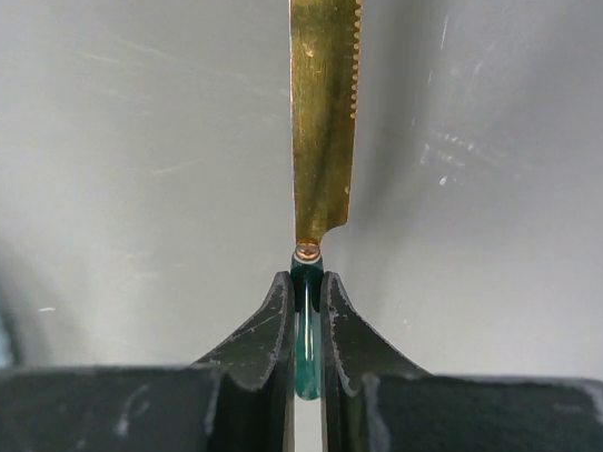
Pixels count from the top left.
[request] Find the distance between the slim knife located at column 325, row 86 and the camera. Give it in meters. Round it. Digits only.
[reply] 0.11
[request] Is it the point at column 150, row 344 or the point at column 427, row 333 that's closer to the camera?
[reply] point at column 427, row 333
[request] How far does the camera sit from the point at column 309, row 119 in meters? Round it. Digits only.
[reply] 0.11
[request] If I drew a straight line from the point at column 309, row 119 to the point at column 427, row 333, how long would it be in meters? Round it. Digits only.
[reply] 0.12
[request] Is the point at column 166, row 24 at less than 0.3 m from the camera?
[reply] yes
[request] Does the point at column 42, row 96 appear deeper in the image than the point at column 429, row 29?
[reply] yes
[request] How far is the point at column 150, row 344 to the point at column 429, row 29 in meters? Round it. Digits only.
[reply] 0.20
